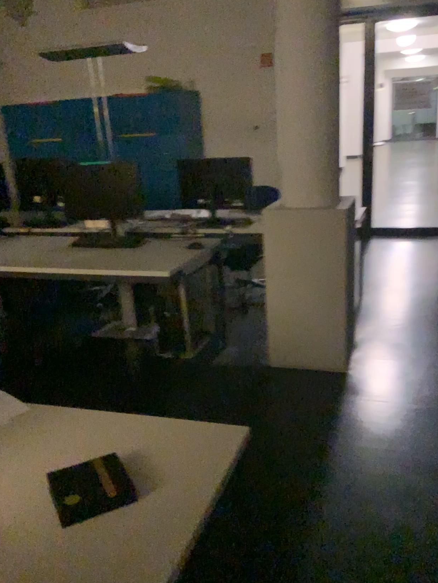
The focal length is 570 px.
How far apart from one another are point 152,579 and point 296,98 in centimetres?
258

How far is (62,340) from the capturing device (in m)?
4.07

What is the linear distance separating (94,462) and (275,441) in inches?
59.7

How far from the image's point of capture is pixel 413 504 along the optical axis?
2.15 meters

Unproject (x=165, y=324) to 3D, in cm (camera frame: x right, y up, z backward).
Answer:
(-31, -19, -336)

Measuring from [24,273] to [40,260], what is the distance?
0.16 m

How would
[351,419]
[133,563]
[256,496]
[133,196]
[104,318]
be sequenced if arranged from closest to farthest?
1. [133,563]
2. [256,496]
3. [351,419]
4. [133,196]
5. [104,318]

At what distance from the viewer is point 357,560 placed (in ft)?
6.23

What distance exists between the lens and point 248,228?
3896 mm

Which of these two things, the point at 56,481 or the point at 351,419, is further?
the point at 351,419

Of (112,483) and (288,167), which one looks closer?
(112,483)

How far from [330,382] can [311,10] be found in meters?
1.98

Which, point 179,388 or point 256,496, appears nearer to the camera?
point 256,496

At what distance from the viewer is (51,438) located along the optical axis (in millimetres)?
1406

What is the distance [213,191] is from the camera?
399 centimetres

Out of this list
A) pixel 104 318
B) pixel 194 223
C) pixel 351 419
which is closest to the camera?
pixel 351 419

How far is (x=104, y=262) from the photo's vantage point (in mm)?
3166

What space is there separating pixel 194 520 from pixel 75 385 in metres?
2.43

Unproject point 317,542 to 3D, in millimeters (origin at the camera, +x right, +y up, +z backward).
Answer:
(348, -888, -1992)

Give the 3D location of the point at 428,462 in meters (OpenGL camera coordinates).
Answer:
(0.90, -0.73, -2.40)

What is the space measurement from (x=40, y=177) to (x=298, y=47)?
2.52m

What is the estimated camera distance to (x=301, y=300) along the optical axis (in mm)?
3246

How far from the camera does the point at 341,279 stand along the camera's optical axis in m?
3.12
